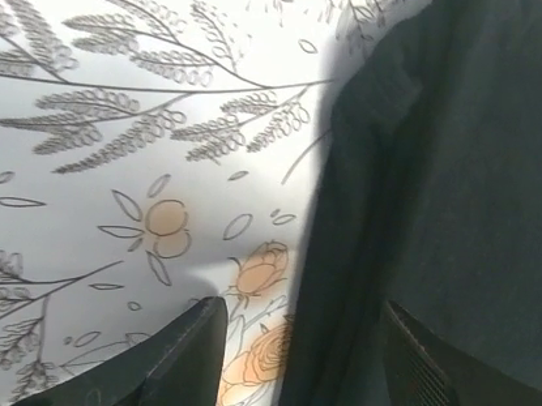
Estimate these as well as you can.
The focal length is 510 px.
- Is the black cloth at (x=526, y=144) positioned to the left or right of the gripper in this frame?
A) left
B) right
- B
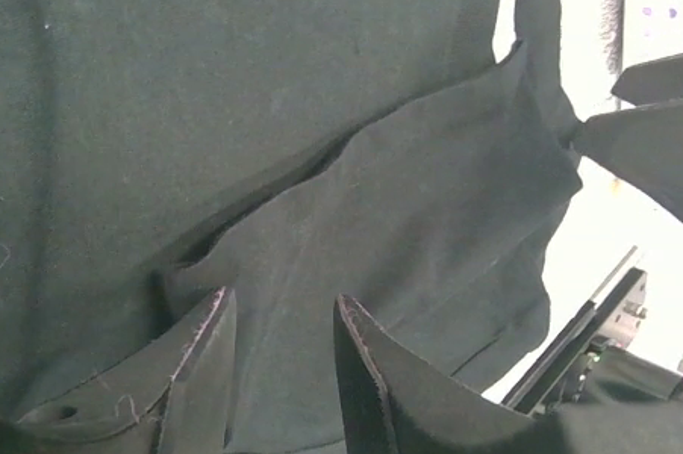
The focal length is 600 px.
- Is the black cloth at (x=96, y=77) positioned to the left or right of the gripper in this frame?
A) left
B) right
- A
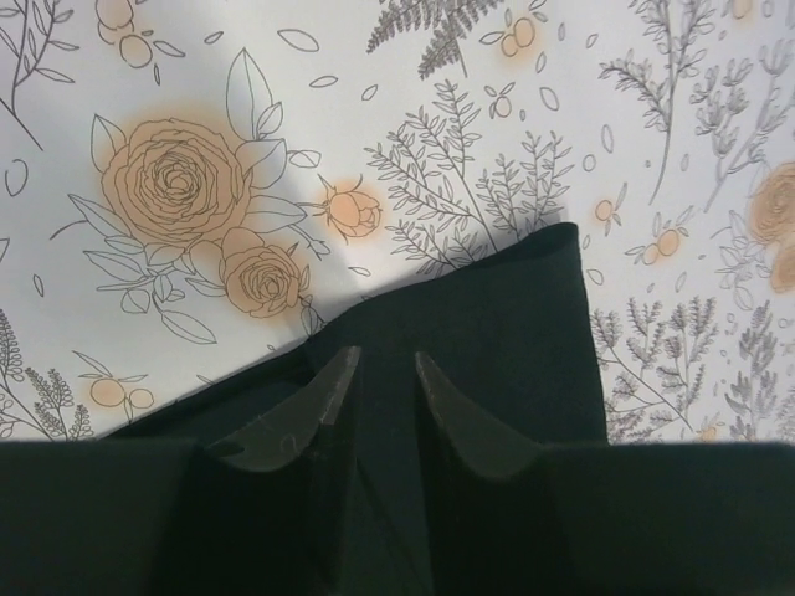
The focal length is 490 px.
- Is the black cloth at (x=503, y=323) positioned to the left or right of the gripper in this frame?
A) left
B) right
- B
